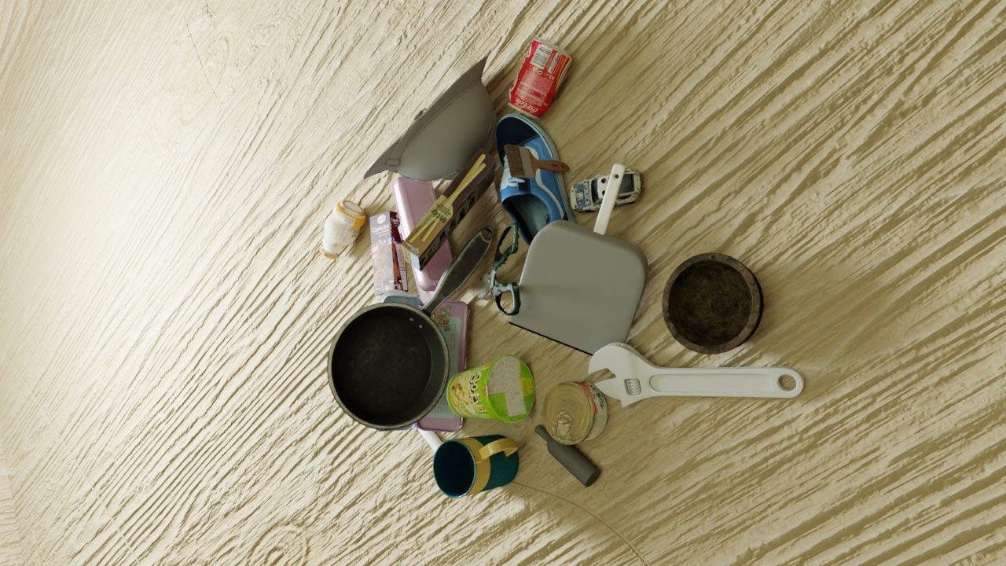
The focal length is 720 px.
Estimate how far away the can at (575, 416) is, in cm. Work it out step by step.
Edges: (541, 413), (607, 413)
True size across the view: about 9.2 cm
Size in the image = 607 - 541 = 66 px
Depth = focal length * true size / size in the image = 720 * 9.2 / 66 = 100.4 cm
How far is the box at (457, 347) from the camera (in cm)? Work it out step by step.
Edges: (423, 301), (417, 427)
True size across the view: about 20.0 cm
Size in the image = sqrt((423 - 417)^2 + (427 - 301)^2) = 126 px
Depth = focal length * true size / size in the image = 720 * 20.0 / 126 = 114.3 cm
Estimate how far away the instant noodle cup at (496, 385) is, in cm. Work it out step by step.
Edges: (445, 392), (535, 392)
True size across the view: about 13.4 cm
Size in the image = 535 - 445 = 90 px
Depth = focal length * true size / size in the image = 720 * 13.4 / 90 = 107.2 cm
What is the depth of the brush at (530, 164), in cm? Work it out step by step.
Edges: (506, 160), (568, 170)
True size across the view: about 8.8 cm
Size in the image = sqrt((568 - 506)^2 + (170 - 160)^2) = 63 px
Depth = focal length * true size / size in the image = 720 * 8.8 / 63 = 100.6 cm
